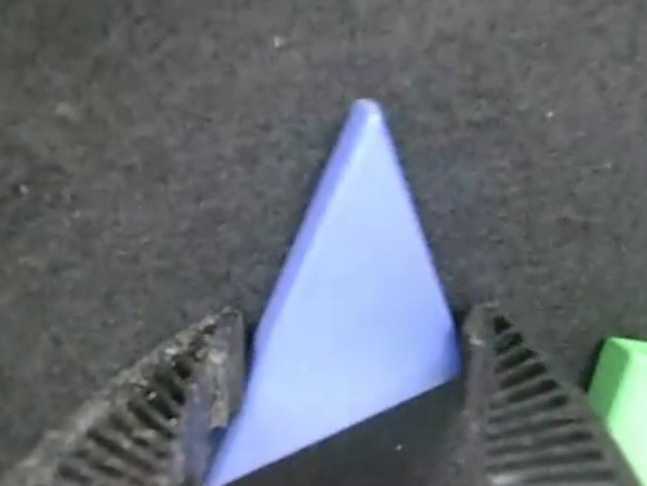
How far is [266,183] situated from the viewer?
0.112 m

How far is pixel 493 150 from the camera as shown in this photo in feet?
0.392

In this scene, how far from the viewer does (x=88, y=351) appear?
0.113 meters

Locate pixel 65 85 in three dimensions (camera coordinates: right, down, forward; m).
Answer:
(-0.037, -0.023, 0.102)

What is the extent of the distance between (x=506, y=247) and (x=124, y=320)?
66 millimetres

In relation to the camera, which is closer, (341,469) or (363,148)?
(363,148)

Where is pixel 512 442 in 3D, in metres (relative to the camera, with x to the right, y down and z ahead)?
(0.025, 0.026, 0.095)

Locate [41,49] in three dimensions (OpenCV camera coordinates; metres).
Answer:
(-0.040, -0.027, 0.100)

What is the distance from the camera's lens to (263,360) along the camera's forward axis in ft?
0.393

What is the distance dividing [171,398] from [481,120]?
65 millimetres

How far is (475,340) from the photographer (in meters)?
0.114

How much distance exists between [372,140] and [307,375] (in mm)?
42

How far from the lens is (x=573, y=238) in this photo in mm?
127

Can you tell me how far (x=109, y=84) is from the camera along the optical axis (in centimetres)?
10.3

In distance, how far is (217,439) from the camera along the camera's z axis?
0.407 feet

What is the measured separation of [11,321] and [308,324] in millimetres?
47

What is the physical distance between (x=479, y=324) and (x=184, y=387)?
50mm

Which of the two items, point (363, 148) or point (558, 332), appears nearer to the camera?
point (363, 148)

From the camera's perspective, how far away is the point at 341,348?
0.122 meters

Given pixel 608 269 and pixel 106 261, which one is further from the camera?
pixel 608 269
